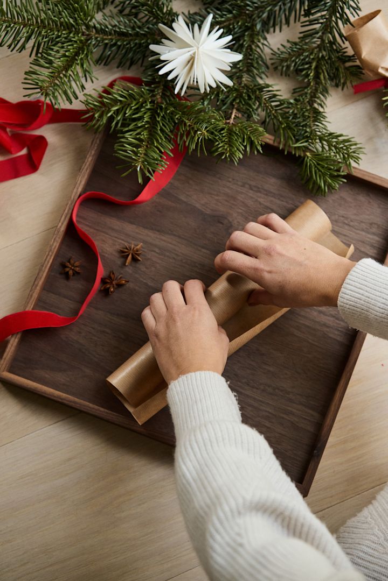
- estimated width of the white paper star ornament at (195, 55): 9 centimetres.
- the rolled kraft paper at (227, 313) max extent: 31 centimetres.
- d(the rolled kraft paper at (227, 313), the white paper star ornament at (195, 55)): 29 centimetres.
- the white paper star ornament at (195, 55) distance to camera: 75 centimetres.
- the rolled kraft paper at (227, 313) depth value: 75 centimetres.
